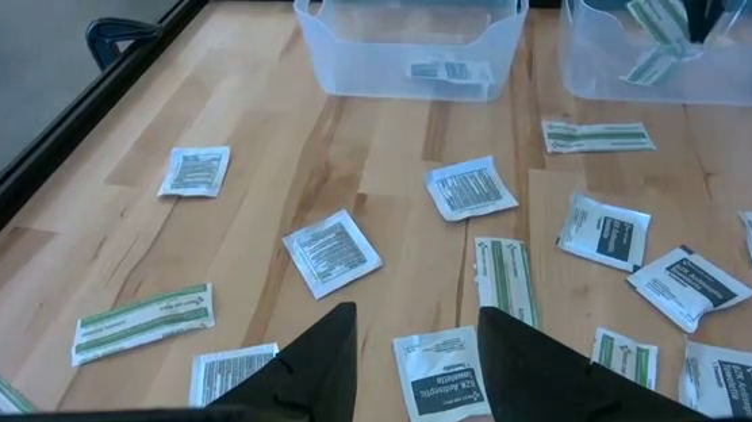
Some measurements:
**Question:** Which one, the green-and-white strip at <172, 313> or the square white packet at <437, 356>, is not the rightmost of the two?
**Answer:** the green-and-white strip

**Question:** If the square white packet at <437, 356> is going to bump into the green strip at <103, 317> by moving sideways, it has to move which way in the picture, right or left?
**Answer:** left

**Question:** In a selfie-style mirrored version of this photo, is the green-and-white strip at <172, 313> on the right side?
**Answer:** yes

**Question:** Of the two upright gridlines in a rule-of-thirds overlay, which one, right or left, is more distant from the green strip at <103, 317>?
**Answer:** right

